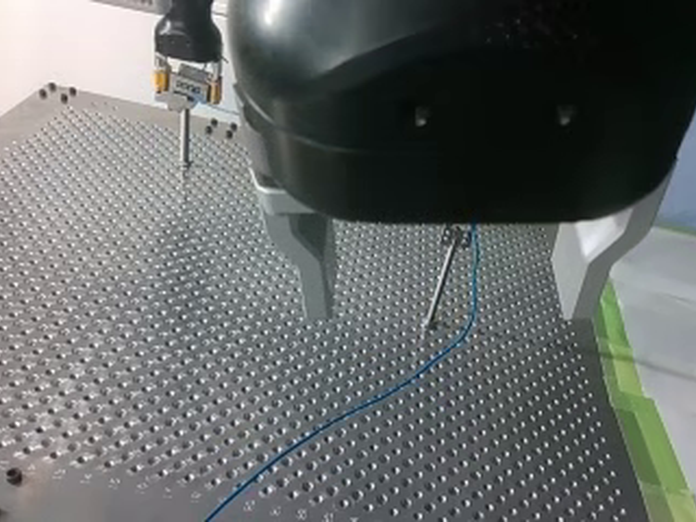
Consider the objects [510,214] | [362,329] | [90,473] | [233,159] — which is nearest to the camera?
[510,214]

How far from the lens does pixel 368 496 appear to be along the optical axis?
0.522 metres

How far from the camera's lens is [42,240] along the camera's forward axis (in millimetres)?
726

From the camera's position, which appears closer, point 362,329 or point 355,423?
point 355,423

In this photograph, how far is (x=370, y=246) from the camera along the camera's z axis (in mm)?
827

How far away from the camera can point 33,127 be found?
92.6 cm

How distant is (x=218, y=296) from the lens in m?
0.697

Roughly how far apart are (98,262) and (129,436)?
0.239m

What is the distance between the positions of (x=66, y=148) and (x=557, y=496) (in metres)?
0.730

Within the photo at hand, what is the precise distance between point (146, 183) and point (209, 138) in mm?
167

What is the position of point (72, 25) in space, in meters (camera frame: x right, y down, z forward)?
(-0.568, -0.489, 1.439)

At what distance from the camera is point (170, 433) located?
54.3 cm

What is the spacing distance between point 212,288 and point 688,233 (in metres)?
0.774

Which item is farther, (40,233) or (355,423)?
(40,233)

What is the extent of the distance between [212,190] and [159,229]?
11.4cm

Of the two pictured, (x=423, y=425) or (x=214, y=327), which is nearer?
(x=423, y=425)

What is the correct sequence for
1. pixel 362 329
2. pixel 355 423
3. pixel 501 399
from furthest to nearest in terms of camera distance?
pixel 362 329
pixel 501 399
pixel 355 423

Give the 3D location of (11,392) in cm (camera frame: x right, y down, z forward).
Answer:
(-27.0, 10.7, 55.4)

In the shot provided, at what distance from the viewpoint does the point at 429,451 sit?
22.48 inches

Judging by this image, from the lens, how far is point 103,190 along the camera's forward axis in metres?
0.827

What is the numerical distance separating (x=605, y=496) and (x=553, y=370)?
0.514 feet

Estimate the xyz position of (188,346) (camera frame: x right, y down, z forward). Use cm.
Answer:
(-14.9, 8.1, 62.9)

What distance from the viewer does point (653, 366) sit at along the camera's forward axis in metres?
0.732
